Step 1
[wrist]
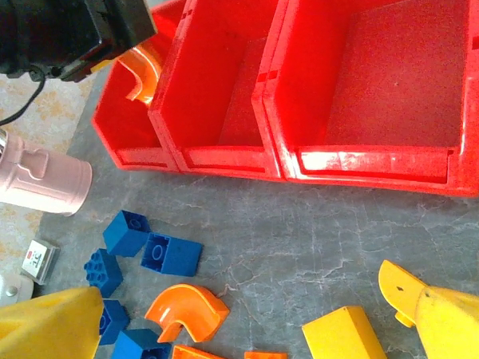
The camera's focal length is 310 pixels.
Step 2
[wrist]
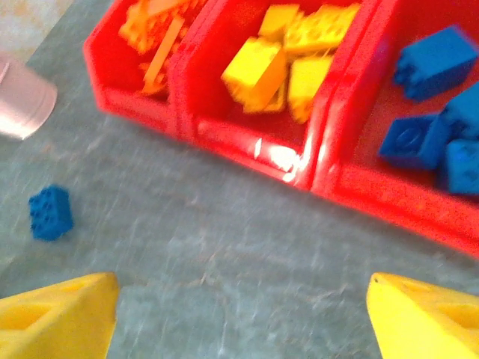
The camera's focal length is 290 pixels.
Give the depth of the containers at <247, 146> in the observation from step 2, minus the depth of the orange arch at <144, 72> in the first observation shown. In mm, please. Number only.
-82
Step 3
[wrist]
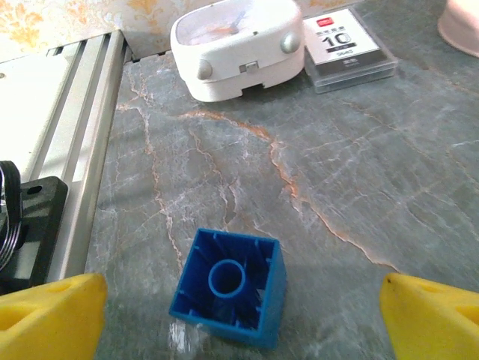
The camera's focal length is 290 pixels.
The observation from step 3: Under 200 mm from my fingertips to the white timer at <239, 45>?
yes
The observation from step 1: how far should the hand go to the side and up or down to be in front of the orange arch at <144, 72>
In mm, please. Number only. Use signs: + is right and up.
(-113, +39)
